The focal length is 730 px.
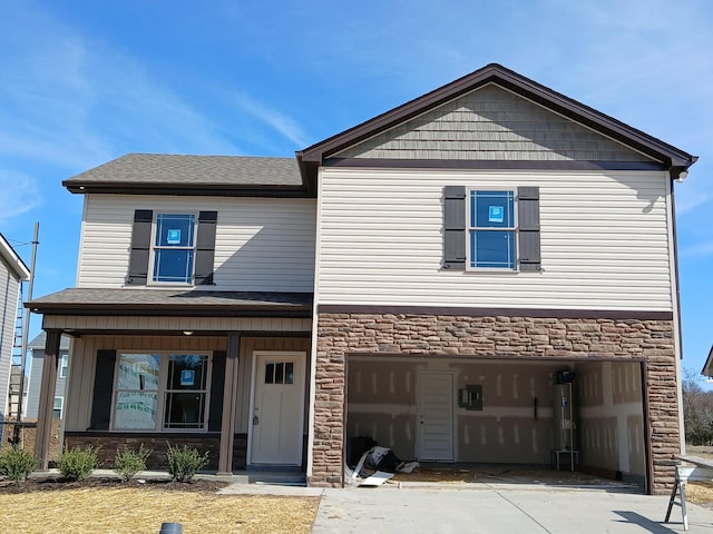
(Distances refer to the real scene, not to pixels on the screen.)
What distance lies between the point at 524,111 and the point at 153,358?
8.70m

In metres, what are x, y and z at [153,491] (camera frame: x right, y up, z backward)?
(-3.10, -3.42, -11.20)

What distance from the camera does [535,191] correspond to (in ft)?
42.5

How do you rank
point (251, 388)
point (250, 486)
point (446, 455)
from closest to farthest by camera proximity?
point (250, 486), point (251, 388), point (446, 455)

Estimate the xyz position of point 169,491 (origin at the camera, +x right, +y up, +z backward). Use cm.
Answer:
(-286, -344, -1125)

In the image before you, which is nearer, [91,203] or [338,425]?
[338,425]

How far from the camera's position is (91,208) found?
15.1 m

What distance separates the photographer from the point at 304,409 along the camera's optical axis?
47.3ft

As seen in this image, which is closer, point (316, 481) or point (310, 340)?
point (316, 481)

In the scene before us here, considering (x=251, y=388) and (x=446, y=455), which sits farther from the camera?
(x=446, y=455)

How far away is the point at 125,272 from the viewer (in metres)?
14.8

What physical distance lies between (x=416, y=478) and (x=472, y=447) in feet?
12.8

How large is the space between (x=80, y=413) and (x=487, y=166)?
30.2ft

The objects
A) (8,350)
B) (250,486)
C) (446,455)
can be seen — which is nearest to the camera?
(250,486)

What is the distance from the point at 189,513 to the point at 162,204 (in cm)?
742

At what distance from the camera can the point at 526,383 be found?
689 inches

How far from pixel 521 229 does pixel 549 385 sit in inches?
240

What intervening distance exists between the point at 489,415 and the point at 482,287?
5708mm

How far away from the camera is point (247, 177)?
15531 mm

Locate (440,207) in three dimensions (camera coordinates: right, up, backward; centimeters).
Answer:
(149, 105, -1300)

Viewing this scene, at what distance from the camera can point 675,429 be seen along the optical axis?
40.0ft

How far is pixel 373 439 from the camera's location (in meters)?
16.7

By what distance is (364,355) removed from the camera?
497 inches
